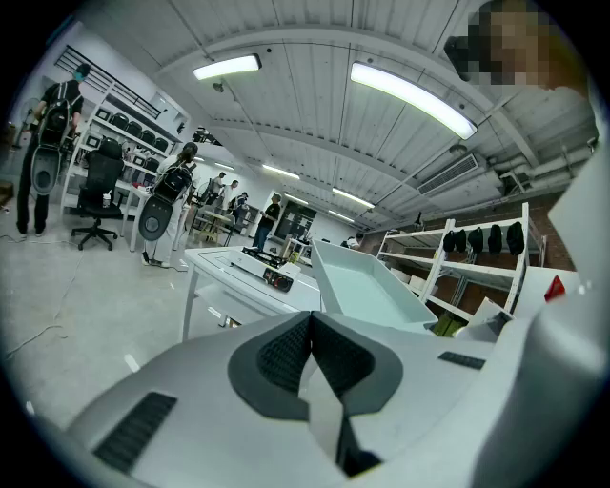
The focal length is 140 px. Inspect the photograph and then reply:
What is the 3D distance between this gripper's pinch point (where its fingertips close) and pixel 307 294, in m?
0.645

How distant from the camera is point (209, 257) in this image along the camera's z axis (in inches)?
24.12

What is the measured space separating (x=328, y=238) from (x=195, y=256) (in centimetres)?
467.0

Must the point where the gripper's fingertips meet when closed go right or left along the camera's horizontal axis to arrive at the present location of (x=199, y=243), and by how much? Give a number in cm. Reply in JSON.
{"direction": "left", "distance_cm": 236.5}

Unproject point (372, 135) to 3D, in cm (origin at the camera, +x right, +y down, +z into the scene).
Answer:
(101.1, -169.8, 184.5)

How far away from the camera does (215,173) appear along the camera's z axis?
14.974ft

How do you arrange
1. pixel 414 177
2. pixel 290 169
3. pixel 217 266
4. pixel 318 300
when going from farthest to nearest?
1. pixel 290 169
2. pixel 414 177
3. pixel 318 300
4. pixel 217 266

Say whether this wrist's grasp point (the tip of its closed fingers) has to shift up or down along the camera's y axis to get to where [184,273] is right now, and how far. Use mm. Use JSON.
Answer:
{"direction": "down", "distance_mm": 334}

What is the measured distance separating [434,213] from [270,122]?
3.901 metres

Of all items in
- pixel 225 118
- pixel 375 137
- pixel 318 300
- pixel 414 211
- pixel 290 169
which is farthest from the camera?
pixel 290 169

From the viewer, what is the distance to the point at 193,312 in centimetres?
106.6

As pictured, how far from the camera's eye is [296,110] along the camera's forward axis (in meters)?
1.884

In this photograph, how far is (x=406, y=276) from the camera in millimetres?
2217

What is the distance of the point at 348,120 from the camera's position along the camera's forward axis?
1755 millimetres

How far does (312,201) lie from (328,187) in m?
0.768

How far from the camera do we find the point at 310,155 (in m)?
3.211

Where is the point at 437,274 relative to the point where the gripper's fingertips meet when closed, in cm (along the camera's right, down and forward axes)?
(151.8, 31.6, 124.0)

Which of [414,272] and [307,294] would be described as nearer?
[307,294]

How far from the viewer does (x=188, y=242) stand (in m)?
2.449

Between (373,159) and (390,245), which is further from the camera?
(390,245)

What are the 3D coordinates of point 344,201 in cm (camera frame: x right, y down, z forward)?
(125.4, -144.0, 472.9)

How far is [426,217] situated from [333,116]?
2.819 meters

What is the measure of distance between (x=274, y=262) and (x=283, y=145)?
3524 millimetres

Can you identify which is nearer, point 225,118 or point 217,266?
point 217,266

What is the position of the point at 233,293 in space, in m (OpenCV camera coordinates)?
(-0.292, 0.196, 0.520)

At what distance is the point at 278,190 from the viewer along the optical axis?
4.768 meters

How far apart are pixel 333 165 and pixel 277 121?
160.1cm
